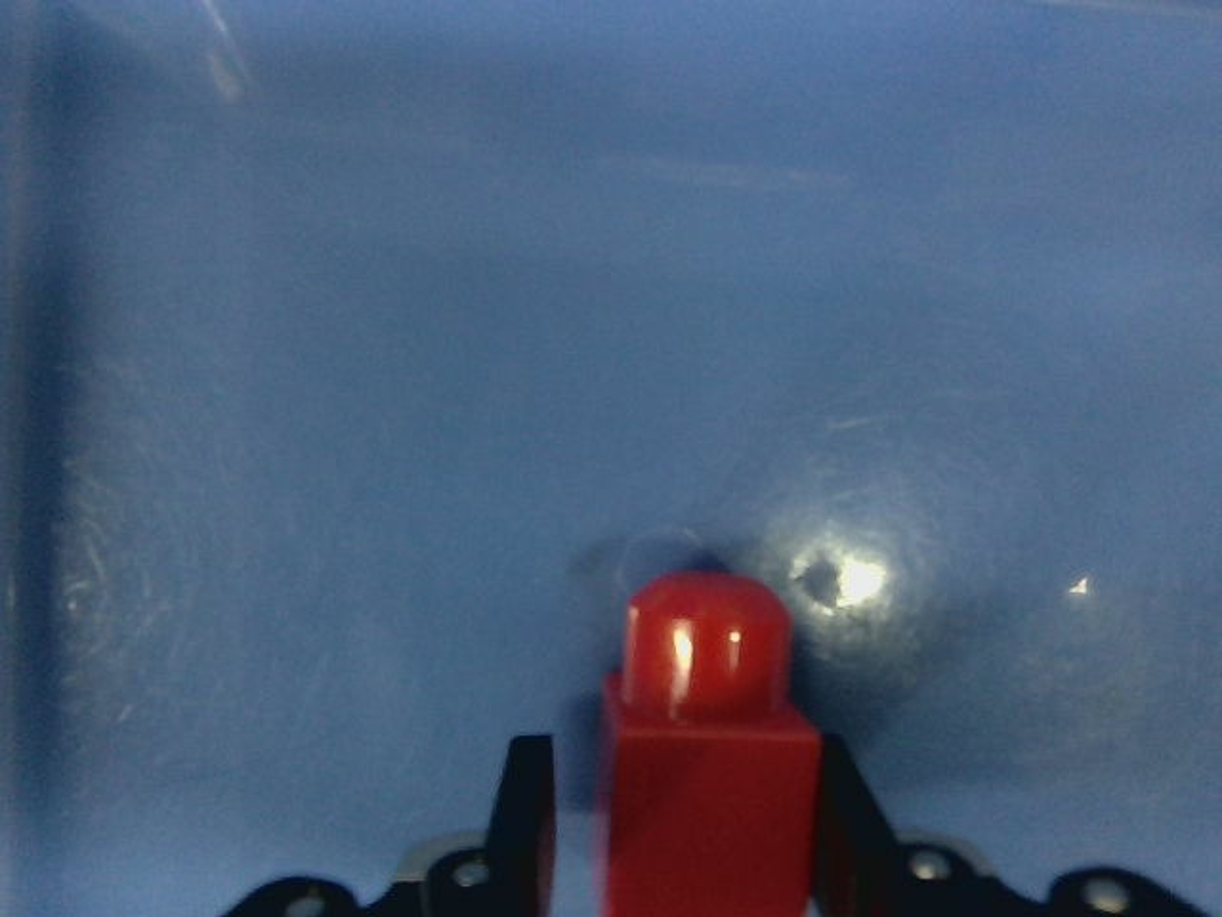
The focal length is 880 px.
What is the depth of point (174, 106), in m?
0.150
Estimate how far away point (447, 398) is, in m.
0.157
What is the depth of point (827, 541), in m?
0.165
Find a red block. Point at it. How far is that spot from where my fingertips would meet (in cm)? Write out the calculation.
Where the fingertips would meet: at (684, 779), depth ≈ 16.0 cm
Red block: at (711, 768), depth ≈ 13.5 cm
Ahead = object depth - fingertip depth = 13.5 - 16.0 = -2.5 cm
Right of the fingertips ≈ 0.2 cm
Down from the fingertips ≈ -1.1 cm
Total distance = √(ahead² + right² + down²) = √((-2.5)² + 0.2² + (-1.1)²) = 2.7 cm
